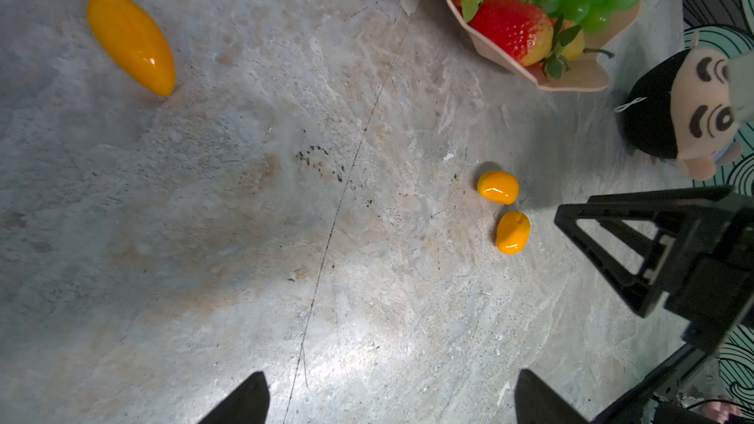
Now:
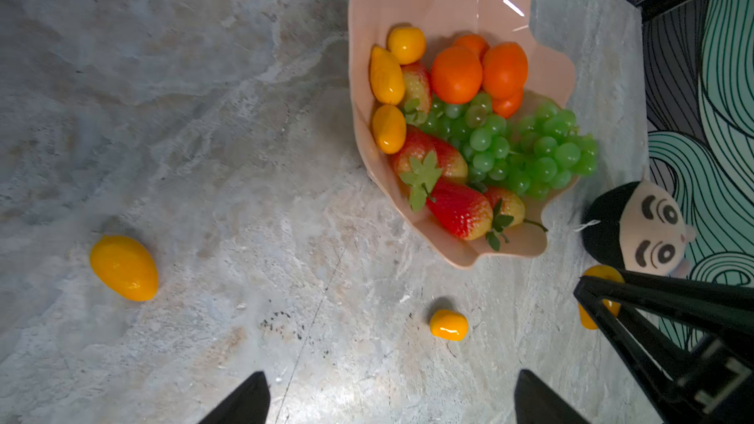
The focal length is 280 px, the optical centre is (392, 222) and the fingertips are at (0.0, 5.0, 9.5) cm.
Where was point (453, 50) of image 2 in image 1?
out of view
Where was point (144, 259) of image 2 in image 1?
[154, 28]
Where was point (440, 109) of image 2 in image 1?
out of view
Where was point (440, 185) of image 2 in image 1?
out of view
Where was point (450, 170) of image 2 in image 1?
out of view
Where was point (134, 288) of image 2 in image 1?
[148, 63]
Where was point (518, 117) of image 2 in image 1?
out of view
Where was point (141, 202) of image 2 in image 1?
out of view
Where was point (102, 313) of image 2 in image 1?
[110, 108]
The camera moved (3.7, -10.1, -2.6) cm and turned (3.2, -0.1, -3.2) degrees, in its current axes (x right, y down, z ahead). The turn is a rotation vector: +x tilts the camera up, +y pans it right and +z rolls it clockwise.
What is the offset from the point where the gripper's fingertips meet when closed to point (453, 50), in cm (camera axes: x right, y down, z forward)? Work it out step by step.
Match in image 1: out of view, so can't triangulate
Depth by eye: about 22.7 cm
Right of the camera: about 5.0 cm
Down from the camera: about -13.1 cm
Offset = (right, down, depth) - fingertips = (5.0, -13.1, 22.7) - (0.0, 5.0, 9.5) = (5.0, -18.1, 13.2) cm
Is that point where the fingertips would close? no
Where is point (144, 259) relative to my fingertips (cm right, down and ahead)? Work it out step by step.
Match in image 1: (154, 28)
Lens distortion: small
Without the rotation = (154, 28) rotated by (-3.2, 0.1, 3.2) degrees = (174, 38)
Parallax in y = 38 - 259 = -221 px
Pixels from centre = 38 - 222 = -184 px
Depth = (focal length * move down - pixels from centre * move ahead) / parallax = (280 * (-10.1) - (-184) * (-2.6)) / (-221) = (-2828 - 478.4) / (-221) = -3306.4 / (-221) = 15.0 cm
Right of the camera: about -13.3 cm
Down from the camera: about 1.8 cm
Offset = (right, down, depth) - fingertips = (-13.3, 1.8, 15.0) - (0.0, 5.0, 9.5) = (-13.3, -3.2, 5.5) cm
Is that point where the fingertips would close? no
